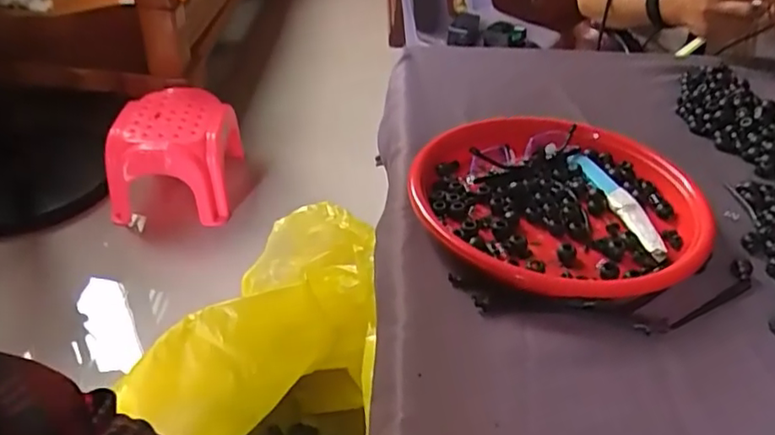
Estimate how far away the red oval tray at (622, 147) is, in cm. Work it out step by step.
Edges: (406, 184), (715, 239)
Physical size ≈ 28.0 cm
Size in the image = √((715 - 406)² + (239 - 184)²) = 314 px
Focal length ≈ 610 px
Depth = focal length × physical size / size in the image = 610 × 28.0 / 314 = 54.4 cm
